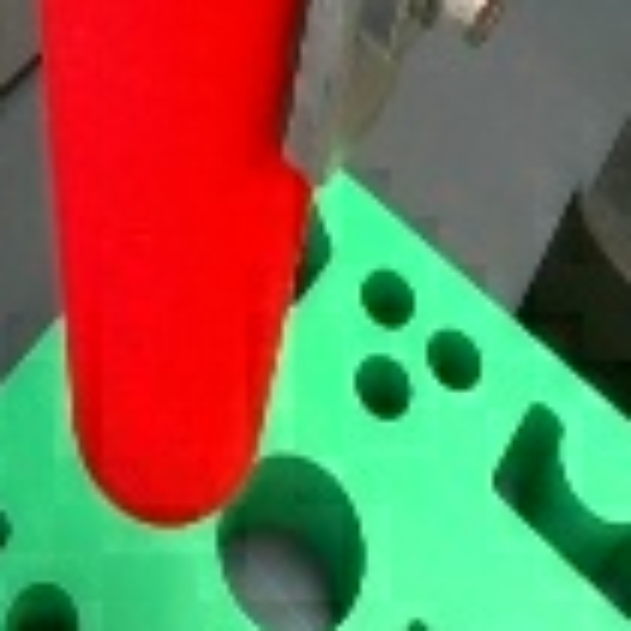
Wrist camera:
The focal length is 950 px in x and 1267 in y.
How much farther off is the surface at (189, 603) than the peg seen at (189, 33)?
20.9 centimeters
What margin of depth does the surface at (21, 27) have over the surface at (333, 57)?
34.4 centimeters
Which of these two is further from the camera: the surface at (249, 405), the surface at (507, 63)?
The surface at (507, 63)
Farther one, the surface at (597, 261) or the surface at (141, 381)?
The surface at (597, 261)
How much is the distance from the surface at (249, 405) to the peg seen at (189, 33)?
10.1 centimeters
